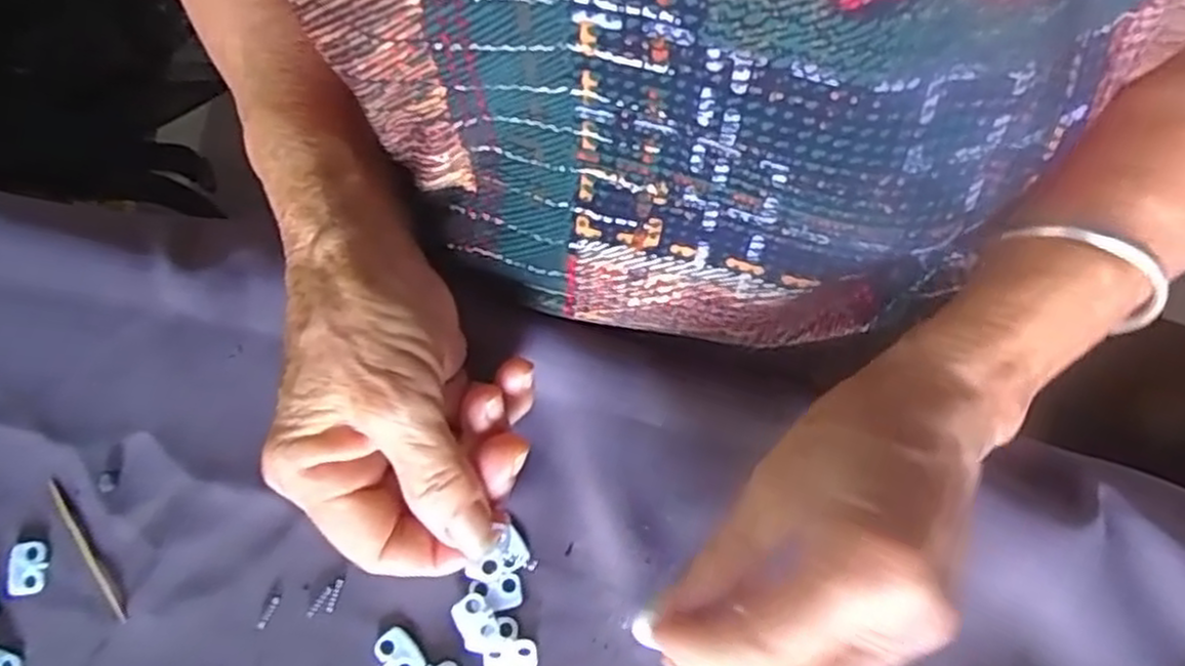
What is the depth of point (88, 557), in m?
0.284
